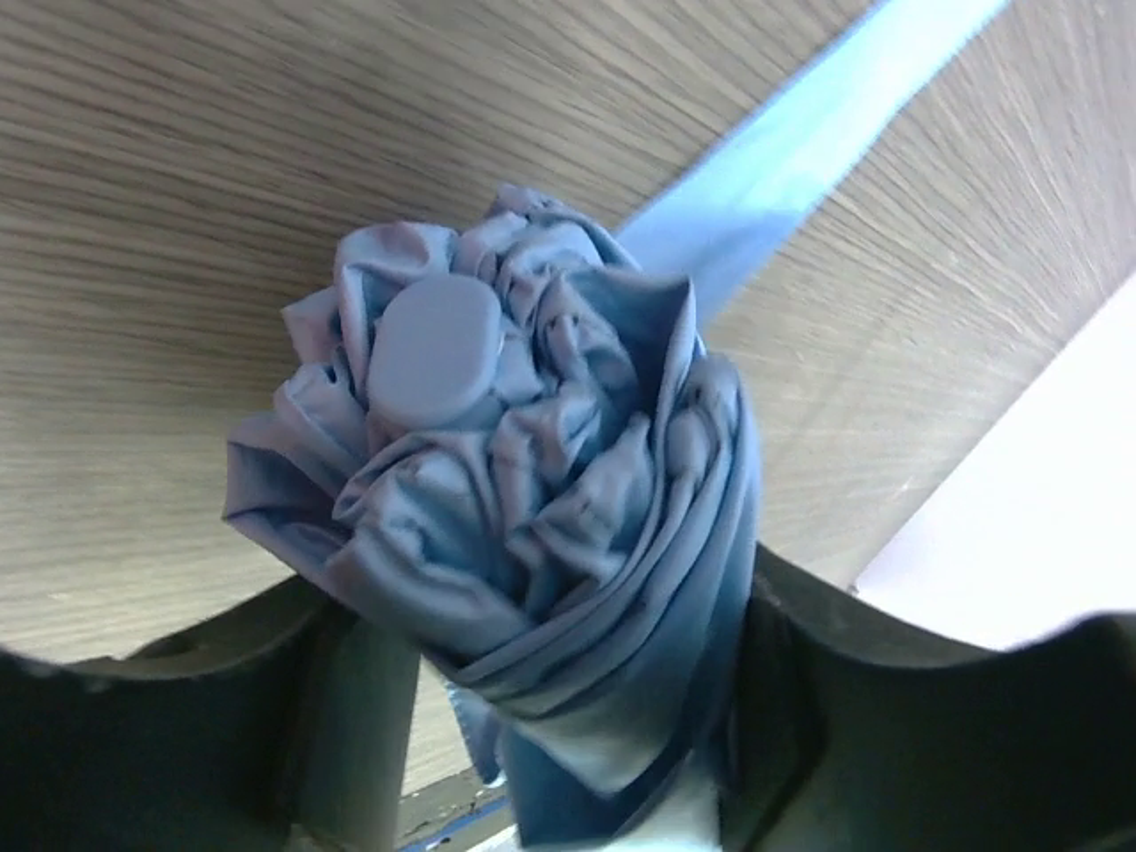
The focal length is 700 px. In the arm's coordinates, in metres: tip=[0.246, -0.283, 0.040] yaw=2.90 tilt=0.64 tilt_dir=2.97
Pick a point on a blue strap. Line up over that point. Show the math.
Blue strap: at (719, 222)
Going straight down, the gripper lands at: (479, 432)
Error right in the picture ≈ 0.069 m
Error up in the picture ≈ 0.033 m
Picture right, in the arm's axes = (cos(yaw), sin(yaw)) = (cos(2.90), sin(2.90)) = (-0.971, 0.239)
Picture up, in the arm's axes = (-sin(yaw), cos(yaw)) = (-0.239, -0.971)
Move = error right × picture right + error up × picture up = 0.069 × (-0.971, 0.239) + 0.033 × (-0.239, -0.971) = (-0.075, -0.016) m
New position = tip + move = (0.246, -0.283) + (-0.075, -0.016) = (0.171, -0.299) m
Length of the move = √((-0.075)² + (-0.016)²) = 0.077 m
Lined up already (within 0.02 m)? 0.077 ≥ 0.02, so no
